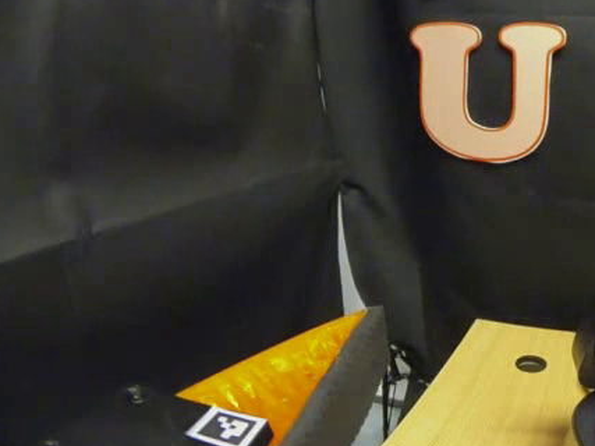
From where the picture was taken, the spot at pixel [197, 184] is about 792 mm away.
Relative to the camera, the spot at pixel [298, 91] sits at a depth of 1000 mm.
Measured from the camera, the spot at pixel [349, 367] is 130 mm away.
Given the spot at pixel [429, 14] and the spot at pixel [325, 176], the farther one from the lens is the spot at pixel [325, 176].
Looking at the spot at pixel [392, 127] and the spot at pixel [230, 181], the camera sits closer to the spot at pixel [230, 181].
